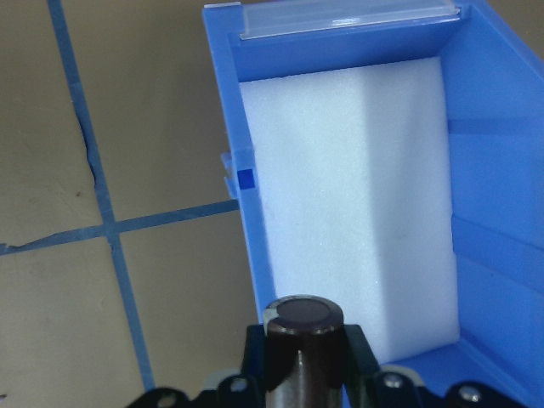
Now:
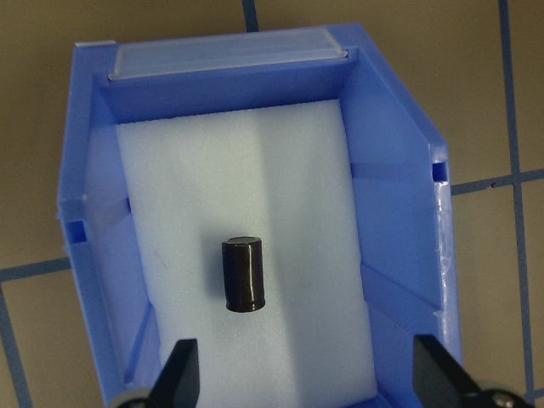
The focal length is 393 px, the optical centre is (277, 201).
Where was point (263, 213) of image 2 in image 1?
[363, 169]
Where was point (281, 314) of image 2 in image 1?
[377, 263]
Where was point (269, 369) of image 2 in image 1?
[363, 313]
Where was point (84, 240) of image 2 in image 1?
[252, 186]
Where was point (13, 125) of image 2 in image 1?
[137, 83]
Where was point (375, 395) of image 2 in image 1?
[457, 340]
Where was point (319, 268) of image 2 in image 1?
[412, 221]
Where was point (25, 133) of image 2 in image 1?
[148, 91]
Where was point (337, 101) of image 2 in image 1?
[438, 59]
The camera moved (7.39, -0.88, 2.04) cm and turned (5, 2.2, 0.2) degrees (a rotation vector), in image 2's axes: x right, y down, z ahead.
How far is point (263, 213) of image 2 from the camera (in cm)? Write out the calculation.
Same point in image 1: (363, 169)
Lens distortion: small
With the camera's turn undone = (363, 169) rotated by (-5, -2.2, -0.2) degrees = (347, 203)
Shift in x = 347 − 263 = 84 px
Pixels from centre = 347 − 277 = 70 px
Depth = (focal length × move right − pixels from centre × move ahead) ÷ shift = (393 × 7.39 − 70 × 2.04) ÷ 84 = (2904.27 − 142.8) ÷ 84 = 2761.47 ÷ 84 = 32.9 cm
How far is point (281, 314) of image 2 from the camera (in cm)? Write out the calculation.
Same point in image 1: (377, 263)
Lens distortion: small
With the camera's turn undone = (377, 263) rotated by (-5, -2.2, -0.2) degrees = (363, 298)
Shift in x = 363 − 281 = 82 px
Pixels from centre = 363 − 277 = 86 px
Depth = (focal length × move right − pixels from centre × move ahead) ÷ shift = (393 × 7.39 − 86 × 2.04) ÷ 82 = (2904.27 − 175.44) ÷ 82 = 2728.83 ÷ 82 = 33.3 cm
